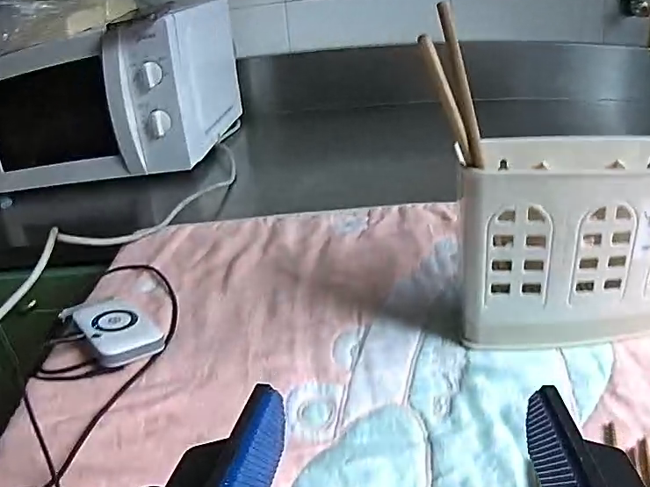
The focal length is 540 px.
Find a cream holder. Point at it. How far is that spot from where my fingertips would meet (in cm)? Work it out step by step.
Where the fingertips would meet: pixel (405, 400), depth ≈ 13.1 cm
Cream holder: pixel (576, 254), depth ≈ 36.2 cm
Forward = object depth - fingertip depth = 36.2 - 13.1 = 23.1 cm
Right of the fingertips ≈ 11.8 cm
Down from the fingertips ≈ -3.9 cm
Distance = sqrt(forward^2 + right^2 + down^2) = sqrt(23.1^2 + 11.8^2 + (-3.9)^2) = 26.2 cm
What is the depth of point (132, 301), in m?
0.476
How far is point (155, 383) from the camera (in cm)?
37.7
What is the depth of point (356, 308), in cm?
45.7
